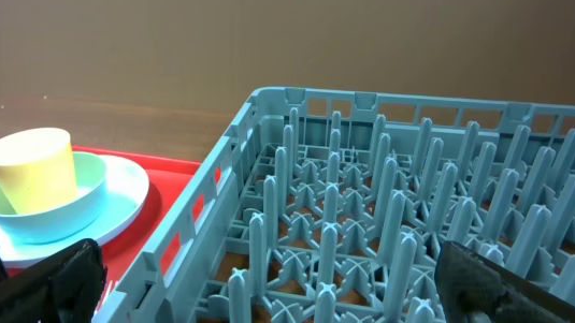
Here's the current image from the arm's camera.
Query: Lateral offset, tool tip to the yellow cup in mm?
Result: 223mm to the left
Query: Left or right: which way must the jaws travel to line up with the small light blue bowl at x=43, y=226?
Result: left
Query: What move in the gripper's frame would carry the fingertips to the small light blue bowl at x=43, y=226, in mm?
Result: 209mm to the left, 144mm down and 179mm forward
